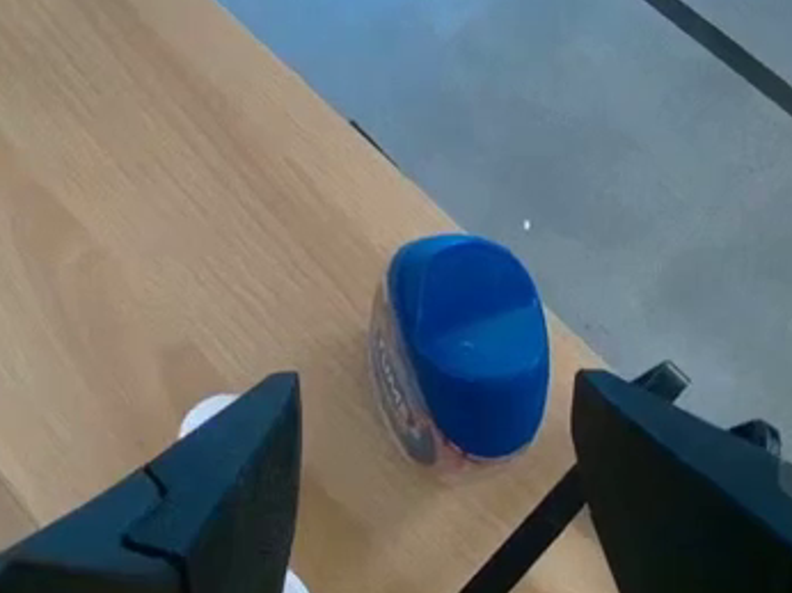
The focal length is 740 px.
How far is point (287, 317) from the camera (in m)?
0.293
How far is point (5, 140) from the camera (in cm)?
31.1
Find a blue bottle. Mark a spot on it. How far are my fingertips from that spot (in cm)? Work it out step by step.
Where the fingertips would meet: pixel (450, 399), depth ≈ 10.9 cm
Blue bottle: pixel (468, 346), depth ≈ 20.3 cm
Forward = object depth − fingertip depth = 20.3 − 10.9 = 9.4 cm
Right of the fingertips ≈ 1.4 cm
Down from the fingertips ≈ 0.1 cm
Distance = √(forward² + right² + down²) = √(9.4² + 1.4² + 0.1²) = 9.5 cm
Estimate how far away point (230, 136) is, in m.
0.323
